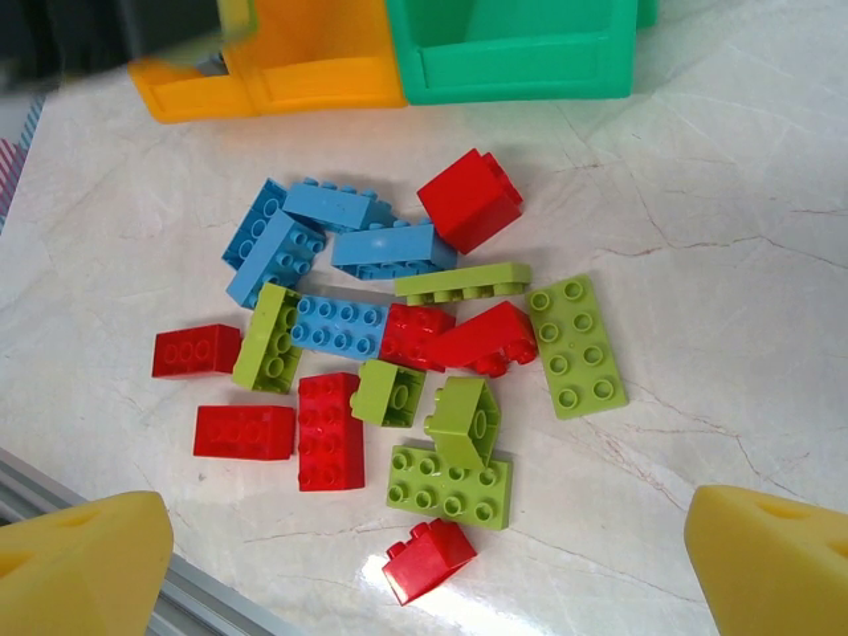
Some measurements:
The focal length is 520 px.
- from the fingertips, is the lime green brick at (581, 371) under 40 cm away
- yes
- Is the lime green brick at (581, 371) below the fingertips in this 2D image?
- No.
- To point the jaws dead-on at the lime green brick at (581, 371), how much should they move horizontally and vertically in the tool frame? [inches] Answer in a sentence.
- To line the gripper up with the lime green brick at (581, 371) in its own frame, it should move 2.9 in to the right and 2.2 in down.
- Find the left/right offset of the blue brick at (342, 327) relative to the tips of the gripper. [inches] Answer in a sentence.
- The left/right gap between the gripper fingers and the blue brick at (342, 327) measures 1.8 in to the left.
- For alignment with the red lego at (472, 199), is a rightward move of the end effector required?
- yes
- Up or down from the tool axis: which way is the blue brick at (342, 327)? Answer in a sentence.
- For pointing at the blue brick at (342, 327), the required vertical shift in gripper coordinates is down.
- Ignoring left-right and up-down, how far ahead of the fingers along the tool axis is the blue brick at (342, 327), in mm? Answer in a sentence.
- Measured along the approach axis, the fingertips are short of the blue brick at (342, 327) by 197 mm.
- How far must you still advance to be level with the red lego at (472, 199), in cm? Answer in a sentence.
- The gripper's remaining advance to be level with the red lego at (472, 199) is 19.2 cm.
